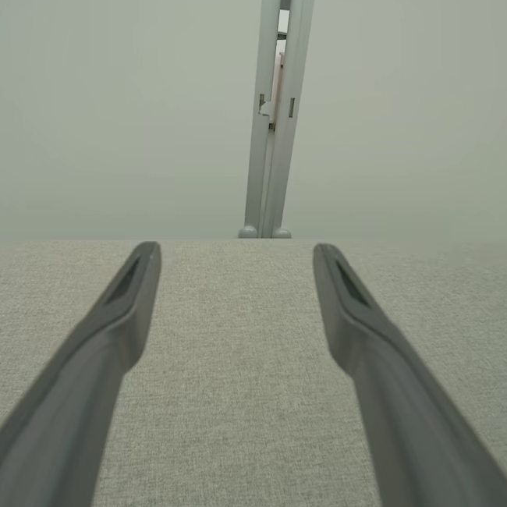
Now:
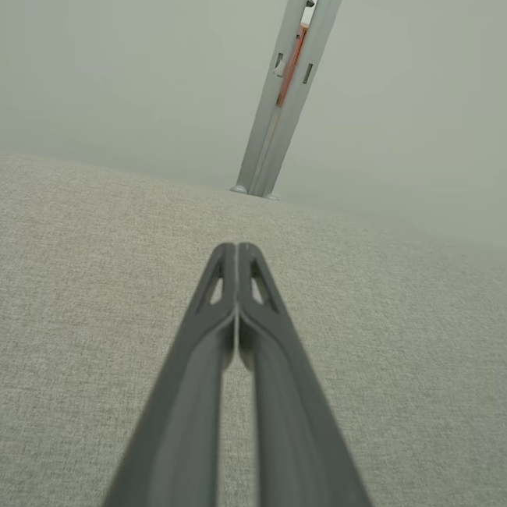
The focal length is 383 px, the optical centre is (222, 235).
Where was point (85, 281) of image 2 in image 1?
hidden
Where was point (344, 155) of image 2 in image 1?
[344, 176]
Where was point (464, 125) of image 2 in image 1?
[459, 122]
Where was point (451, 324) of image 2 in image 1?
[479, 342]
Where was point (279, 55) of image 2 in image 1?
[261, 96]
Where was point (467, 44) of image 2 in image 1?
[442, 46]
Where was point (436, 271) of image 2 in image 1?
[455, 283]
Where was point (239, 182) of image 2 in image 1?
[246, 221]
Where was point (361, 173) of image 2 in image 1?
[365, 189]
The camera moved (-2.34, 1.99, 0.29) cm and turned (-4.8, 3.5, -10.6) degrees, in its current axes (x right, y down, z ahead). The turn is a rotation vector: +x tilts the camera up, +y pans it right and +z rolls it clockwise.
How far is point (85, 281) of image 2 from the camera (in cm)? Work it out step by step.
Match in image 1: hidden, so can't triangulate
Estimated depth ≈ 26.7 cm
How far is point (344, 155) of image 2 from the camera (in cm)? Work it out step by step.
Match in image 1: (344, 176)
Lens distortion: small
Corrected for the turn = (344, 176) rotated by (4.8, -3.5, 10.6) degrees = (332, 166)
Disparity in x = 332 − 344 = -12 px
Pixels from centre = 332 − 222 = 110 px
Depth = (focal length × move right − pixels from centre × move ahead) / disparity = (383 × (-2.34) − 110 × 0.29) / (-12) = (-896.22 − 31.9) / (-12) = -928.12 / (-12) = 77.3 cm
